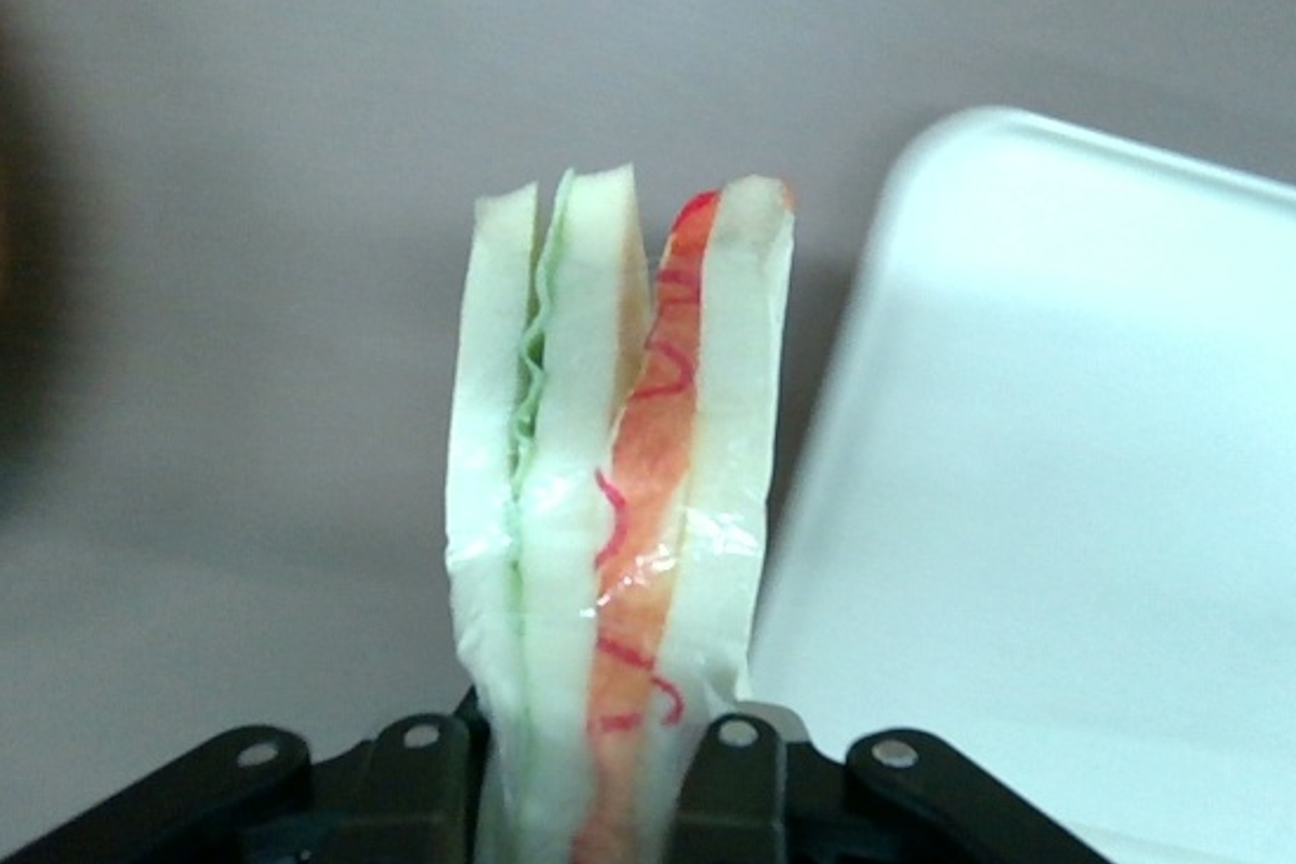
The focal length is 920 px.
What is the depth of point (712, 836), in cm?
9.1
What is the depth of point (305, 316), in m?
0.308
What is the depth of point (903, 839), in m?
0.101
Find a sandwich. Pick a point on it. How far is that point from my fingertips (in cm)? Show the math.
Where the fingertips would meet: pixel (610, 660), depth ≈ 16.3 cm
Sandwich: pixel (613, 568), depth ≈ 12.3 cm
Ahead = object depth - fingertip depth = 12.3 - 16.3 = -4.0 cm
Right of the fingertips ≈ 0.4 cm
Down from the fingertips ≈ -2.5 cm
Distance = √(ahead² + right² + down²) = √((-4.0)² + 0.4² + (-2.5)²) = 4.7 cm
